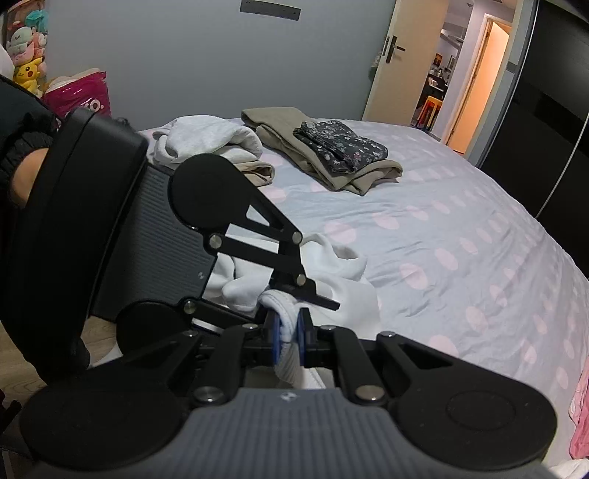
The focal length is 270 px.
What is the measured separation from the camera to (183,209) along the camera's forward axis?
0.133 metres

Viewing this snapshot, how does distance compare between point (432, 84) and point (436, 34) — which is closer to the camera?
point (436, 34)

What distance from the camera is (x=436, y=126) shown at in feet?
10.592

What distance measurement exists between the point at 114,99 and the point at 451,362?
1.855 metres

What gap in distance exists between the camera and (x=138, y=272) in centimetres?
12.6

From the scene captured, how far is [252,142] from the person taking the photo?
64.9 centimetres

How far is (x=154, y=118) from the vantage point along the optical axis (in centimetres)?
147.4

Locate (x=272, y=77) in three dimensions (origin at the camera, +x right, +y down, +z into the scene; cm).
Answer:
(-10.8, -117.4, 164.9)

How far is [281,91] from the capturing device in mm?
1761

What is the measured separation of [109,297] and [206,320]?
2.21 inches

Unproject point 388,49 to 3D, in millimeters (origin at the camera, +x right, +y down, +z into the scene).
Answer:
(807, -1593, 1697)

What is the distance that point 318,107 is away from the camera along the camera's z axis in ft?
6.497

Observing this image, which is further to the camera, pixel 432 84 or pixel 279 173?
pixel 432 84

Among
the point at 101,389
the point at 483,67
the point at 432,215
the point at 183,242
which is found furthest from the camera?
the point at 483,67

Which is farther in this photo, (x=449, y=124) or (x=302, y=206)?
(x=449, y=124)

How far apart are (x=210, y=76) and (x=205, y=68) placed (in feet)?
0.233

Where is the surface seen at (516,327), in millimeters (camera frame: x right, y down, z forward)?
(549, 192, 471)

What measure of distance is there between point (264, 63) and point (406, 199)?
4.735 ft

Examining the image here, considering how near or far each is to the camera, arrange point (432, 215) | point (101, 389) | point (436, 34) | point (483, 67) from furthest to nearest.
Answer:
point (483, 67)
point (436, 34)
point (432, 215)
point (101, 389)

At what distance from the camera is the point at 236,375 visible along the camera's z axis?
2.55 inches

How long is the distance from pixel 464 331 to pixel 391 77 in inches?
89.78

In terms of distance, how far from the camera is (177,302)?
140mm

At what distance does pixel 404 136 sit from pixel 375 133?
23.4 centimetres
